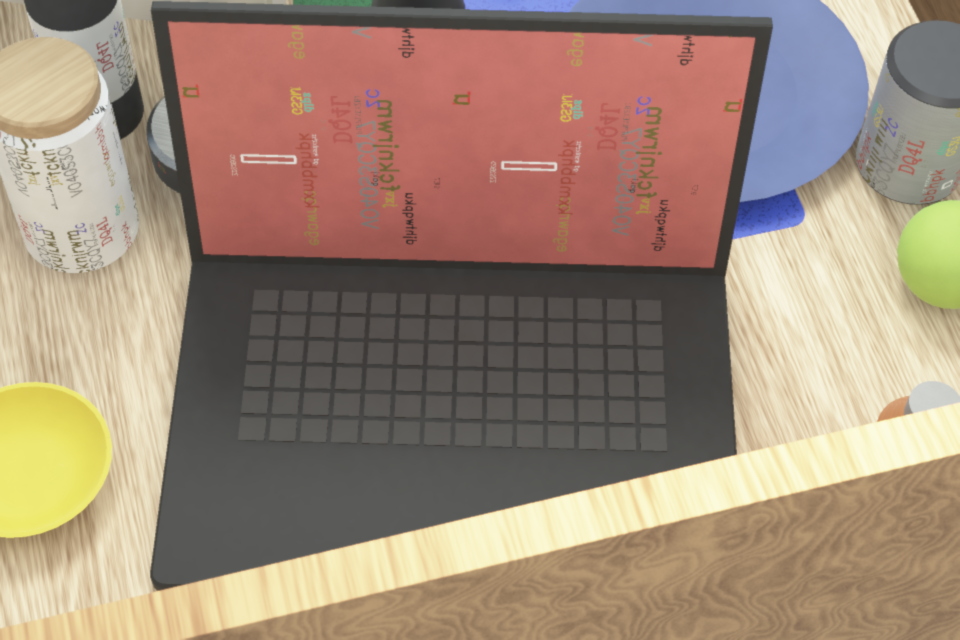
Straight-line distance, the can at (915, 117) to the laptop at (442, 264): 0.318 metres.
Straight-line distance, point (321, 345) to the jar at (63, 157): 0.197 metres.
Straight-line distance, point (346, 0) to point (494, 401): 0.328 metres.
